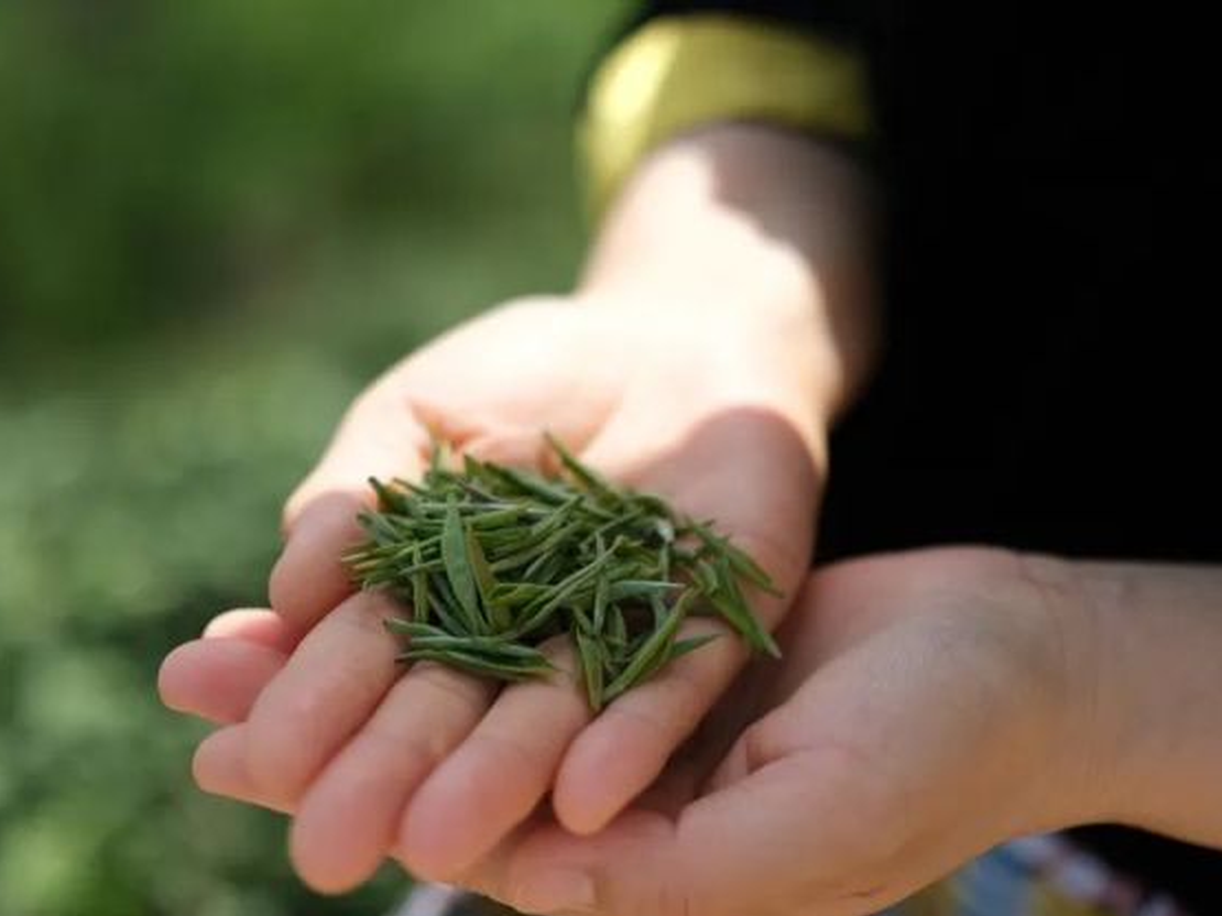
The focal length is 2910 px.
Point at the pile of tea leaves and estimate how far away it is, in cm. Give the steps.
Location: (551, 571)
Opposite edges: (353, 549), (776, 593)
Apparent size = √((776 − 353)² + (593 − 549)²) = 425 px
Actual size ≈ 8.6 cm
Distance = focal length × actual size / apparent size = 2910 × 8.6 / 425 = 58.9 cm
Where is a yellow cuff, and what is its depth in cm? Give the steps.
Location: (712, 89)
Opposite edges: (584, 115), (859, 62)
Apparent size = √((859 − 584)² + (115 − 62)²) = 280 px
Actual size ≈ 6.9 cm
Distance = focal length × actual size / apparent size = 2910 × 6.9 / 280 = 71.7 cm
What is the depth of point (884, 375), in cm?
70.4
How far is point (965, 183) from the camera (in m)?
0.665
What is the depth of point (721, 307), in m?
0.669
